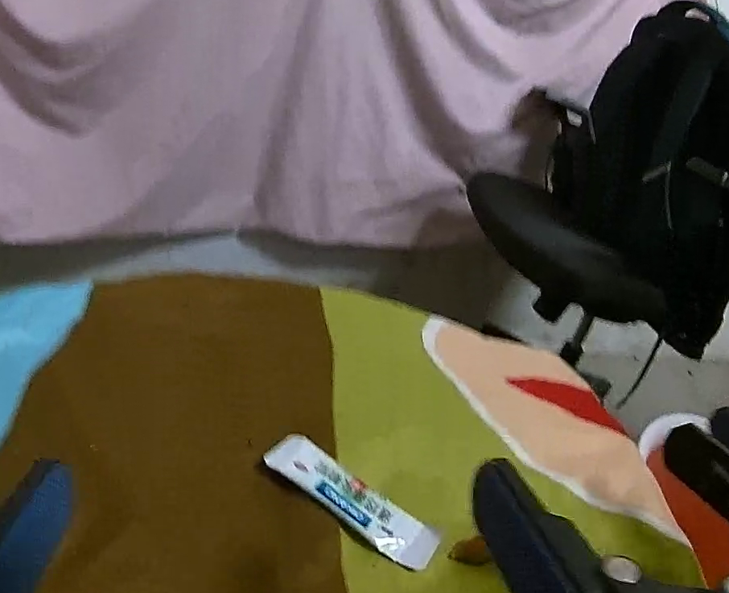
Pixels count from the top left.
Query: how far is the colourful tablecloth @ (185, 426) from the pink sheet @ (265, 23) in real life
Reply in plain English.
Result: About 0.839 meters.
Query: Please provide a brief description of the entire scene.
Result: A small white packet with printed markings lies on a surface covered by a colourful cloth. Behind it hang folds of pale pink fabric, and a black chair holding a dark backpack stands to the right. Dark parts of a gripper are visible near the lower edges of the view.
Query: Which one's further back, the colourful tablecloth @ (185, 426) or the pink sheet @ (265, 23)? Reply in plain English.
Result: The pink sheet is the more distant one.
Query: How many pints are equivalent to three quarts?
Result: Three quarts are equivalent to six pints.
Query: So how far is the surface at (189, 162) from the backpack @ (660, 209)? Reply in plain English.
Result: Around 0.841 meters, point to point.
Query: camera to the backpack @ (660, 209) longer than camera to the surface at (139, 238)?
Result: no
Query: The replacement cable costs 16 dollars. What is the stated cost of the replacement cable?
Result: 16 dollars
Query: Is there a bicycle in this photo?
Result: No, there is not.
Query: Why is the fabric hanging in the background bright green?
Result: The fabric hanging in the background is actually pale pink rather than bright green.
